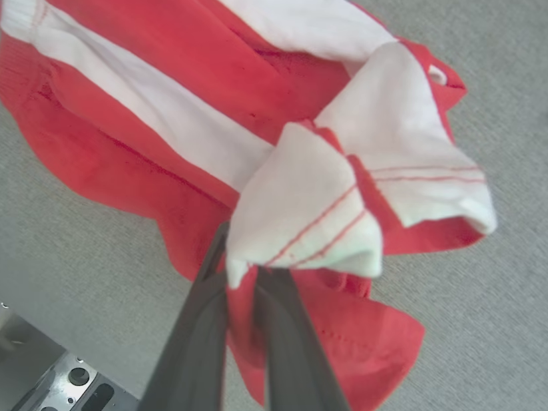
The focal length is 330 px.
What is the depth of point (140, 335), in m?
0.192
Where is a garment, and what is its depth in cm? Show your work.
Pixel: (218, 98)
Edges: (155, 220), (377, 21)
Size in the image = √((377 - 155)² + (220 - 21)²) = 298 px
Physical size ≈ 12.9 cm
Depth = focal length · physical size / size in the image = 330 · 12.9 / 298 = 14.3 cm
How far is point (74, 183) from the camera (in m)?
0.156
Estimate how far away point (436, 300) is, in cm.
17.4
